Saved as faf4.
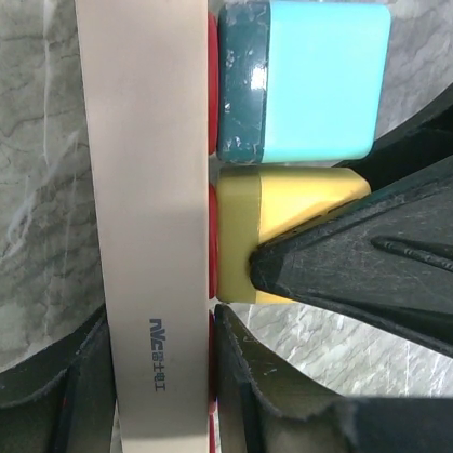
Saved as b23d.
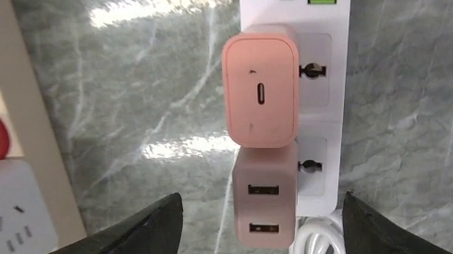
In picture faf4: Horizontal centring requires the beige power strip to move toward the right.
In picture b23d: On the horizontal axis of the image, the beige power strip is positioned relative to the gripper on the left.
